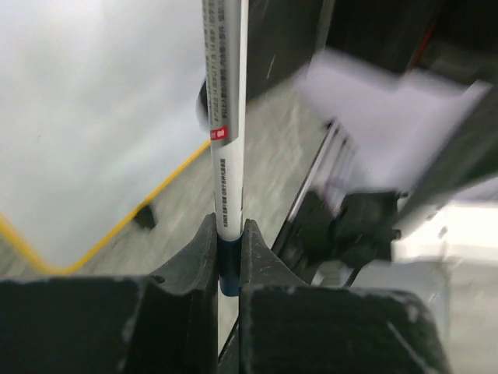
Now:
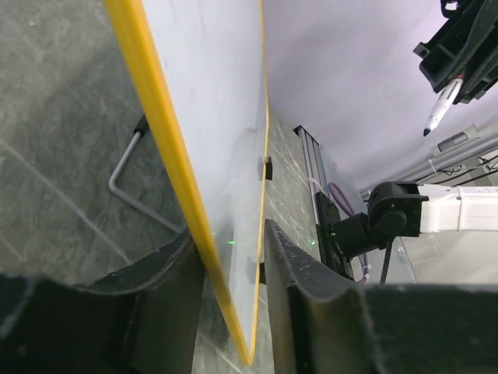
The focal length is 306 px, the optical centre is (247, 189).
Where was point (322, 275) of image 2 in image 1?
on the gripper
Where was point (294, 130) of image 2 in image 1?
[328, 124]
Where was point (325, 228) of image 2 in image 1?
[294, 227]
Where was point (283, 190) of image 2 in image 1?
[255, 170]
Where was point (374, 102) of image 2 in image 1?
[422, 110]
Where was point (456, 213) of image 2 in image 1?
[430, 246]
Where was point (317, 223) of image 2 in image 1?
[290, 219]
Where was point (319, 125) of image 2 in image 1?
[354, 125]
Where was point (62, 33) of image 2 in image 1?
out of view
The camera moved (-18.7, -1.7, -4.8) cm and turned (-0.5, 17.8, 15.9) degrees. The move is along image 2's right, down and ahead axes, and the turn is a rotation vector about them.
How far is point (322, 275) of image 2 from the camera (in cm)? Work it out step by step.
In image 1: it moves with the camera, so can't triangulate
Estimated depth ≈ 8.0 cm
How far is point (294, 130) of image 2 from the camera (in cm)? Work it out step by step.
In image 1: (328, 124)
Lens distortion: small
With the camera's turn undone = (328, 124) rotated by (0.5, -17.8, -15.9) degrees = (212, 116)
Parallax in x = 212 - 294 = -82 px
Pixels from centre = 212 - 247 = -35 px
Depth = (focal length * move right - pixels from centre * move ahead) / parallax = (306 * (-18.7) - (-35) * (-4.8)) / (-82) = (-5722.2 - 168) / (-82) = -5890.2 / (-82) = 71.8 cm
